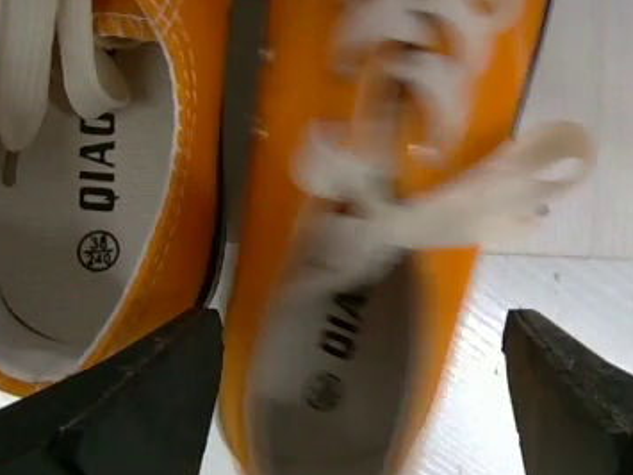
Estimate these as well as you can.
Operator: Along the viewing direction, how far away is the surface at x=261, y=195? A rough figure will do. Tell me briefly.
Robot: Roughly 17 centimetres.
Operator: hey which is further back, the surface at x=623, y=249 or the surface at x=252, y=443
Answer in a sentence.
Robot: It's the surface at x=623, y=249.
Operator: distance from camera to the surface at x=302, y=440? A rough figure will do. Answer in a sentence.
Robot: I'd estimate 17 centimetres.
Operator: Say whether the surface at x=145, y=138 is located less than 7.6 centimetres from the camera that shot this. (Y/N)
Robot: N
Operator: Which sits further from the lens, the surface at x=369, y=36 or the surface at x=573, y=91? Tell me briefly.
Robot: The surface at x=573, y=91, I'd say.
Operator: Report the point-to-point distance between the surface at x=302, y=440 and the surface at x=623, y=249. A rough figure will do. Tell me briefly.
Robot: About 13 centimetres, straight-line.
